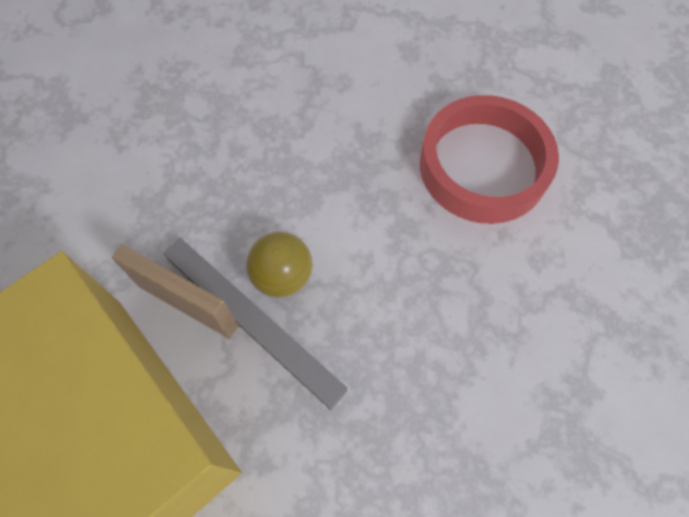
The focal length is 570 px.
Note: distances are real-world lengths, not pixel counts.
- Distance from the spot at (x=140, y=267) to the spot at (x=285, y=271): 84 mm
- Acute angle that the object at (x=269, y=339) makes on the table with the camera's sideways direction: 41 degrees
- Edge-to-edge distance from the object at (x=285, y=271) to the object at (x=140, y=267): 23 mm
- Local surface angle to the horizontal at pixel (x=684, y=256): 0 degrees
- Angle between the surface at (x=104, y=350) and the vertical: 90 degrees
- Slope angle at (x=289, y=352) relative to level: 0 degrees
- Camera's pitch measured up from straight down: 22 degrees
